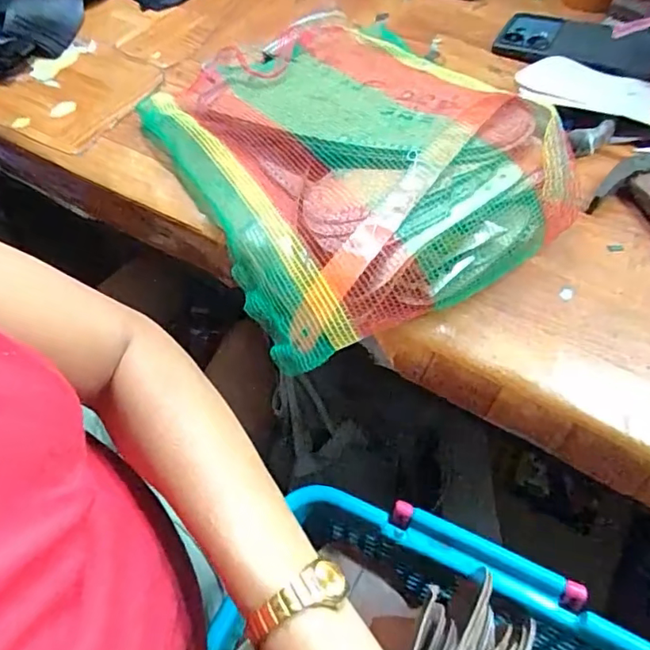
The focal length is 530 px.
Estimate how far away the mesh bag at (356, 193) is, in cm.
45.9
